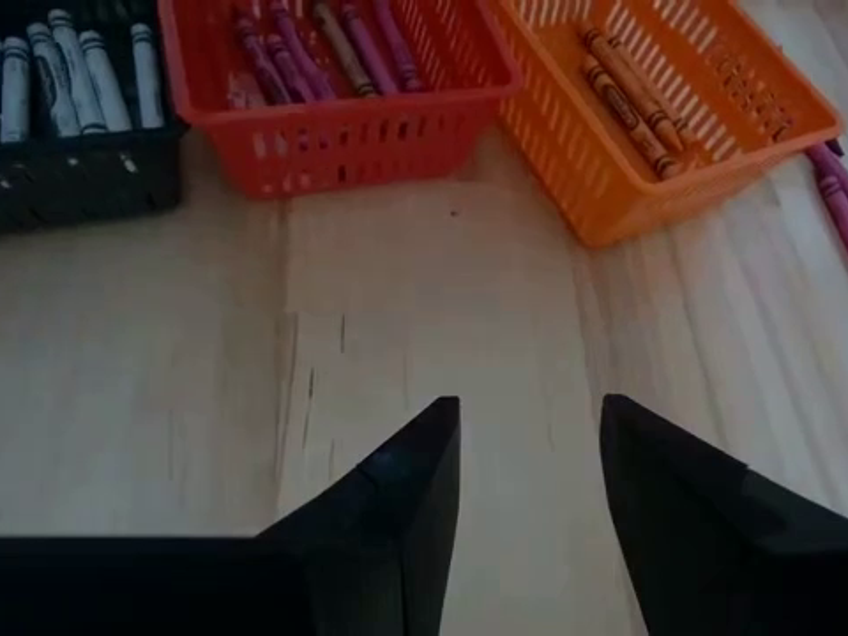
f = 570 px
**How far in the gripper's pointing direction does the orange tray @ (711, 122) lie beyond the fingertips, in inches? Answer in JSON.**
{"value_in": 7.7}

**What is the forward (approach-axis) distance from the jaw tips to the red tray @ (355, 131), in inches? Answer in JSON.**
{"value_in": 4.4}

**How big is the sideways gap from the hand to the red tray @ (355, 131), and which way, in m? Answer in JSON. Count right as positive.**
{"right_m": -0.054}

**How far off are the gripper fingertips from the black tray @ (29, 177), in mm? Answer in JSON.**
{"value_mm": 172}

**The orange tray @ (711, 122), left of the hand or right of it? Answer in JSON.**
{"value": "right"}

